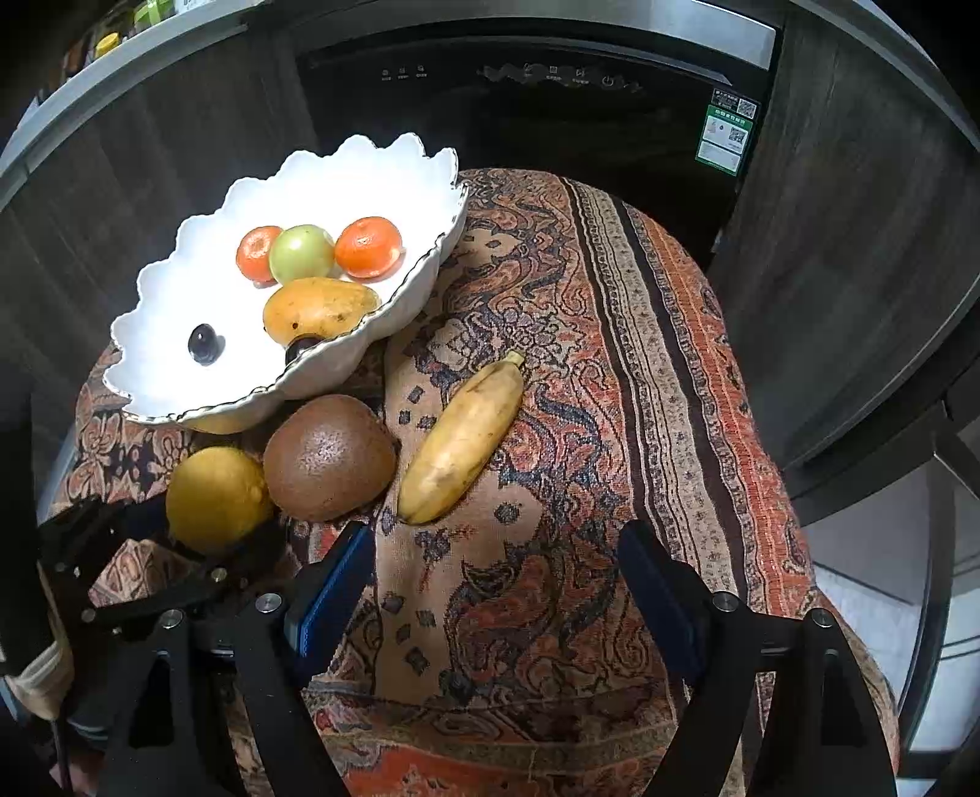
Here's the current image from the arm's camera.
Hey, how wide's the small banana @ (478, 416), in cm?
approx. 2.8 cm
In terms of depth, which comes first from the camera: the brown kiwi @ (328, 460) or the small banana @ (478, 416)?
the brown kiwi
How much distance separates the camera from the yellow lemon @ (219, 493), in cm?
approx. 13.4 cm
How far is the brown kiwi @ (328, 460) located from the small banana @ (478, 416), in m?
approx. 0.067 m
